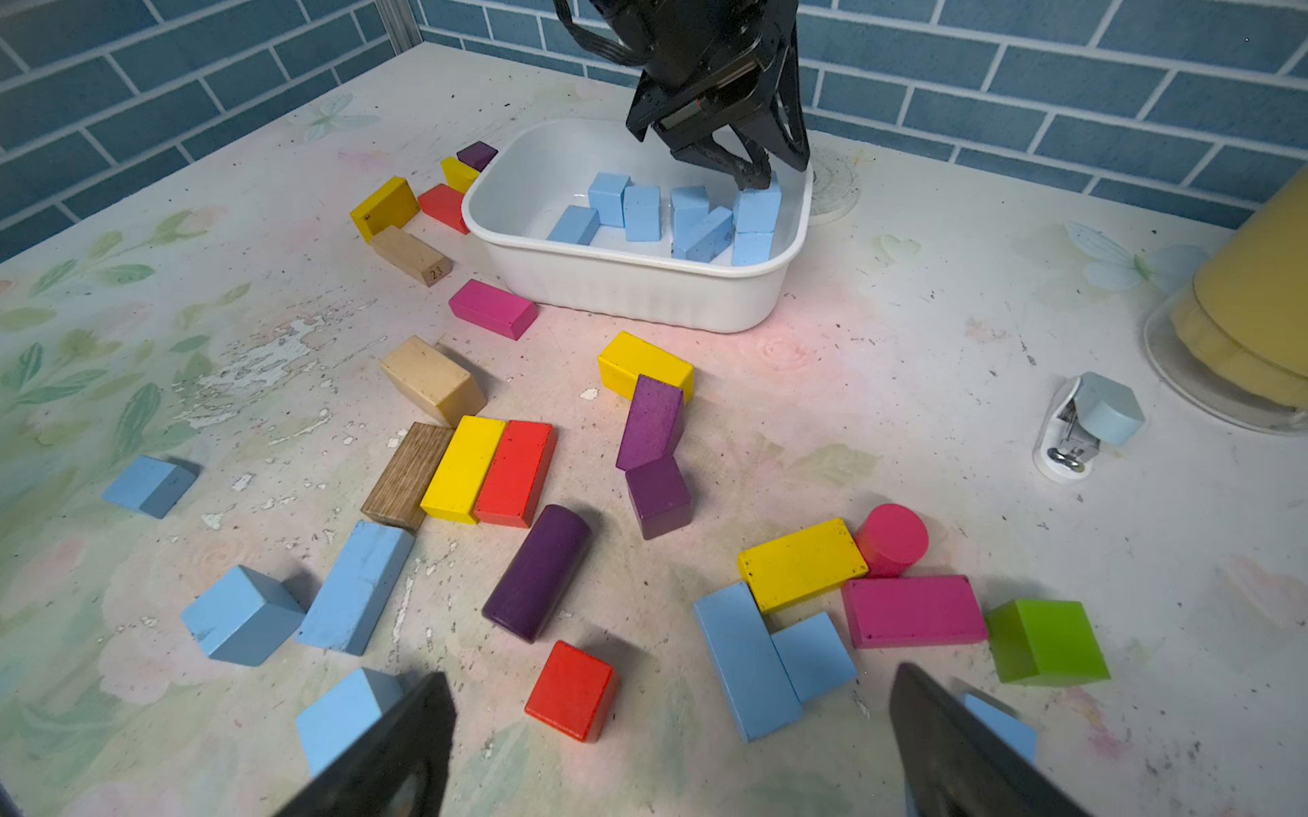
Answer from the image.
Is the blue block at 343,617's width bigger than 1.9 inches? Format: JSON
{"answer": false}

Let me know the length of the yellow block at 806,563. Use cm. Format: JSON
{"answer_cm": 6.0}

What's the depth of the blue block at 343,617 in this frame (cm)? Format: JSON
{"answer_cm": 23.0}

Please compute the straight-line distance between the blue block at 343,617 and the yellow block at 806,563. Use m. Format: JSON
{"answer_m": 0.236}

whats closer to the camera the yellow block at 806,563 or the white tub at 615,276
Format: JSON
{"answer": "yellow block"}

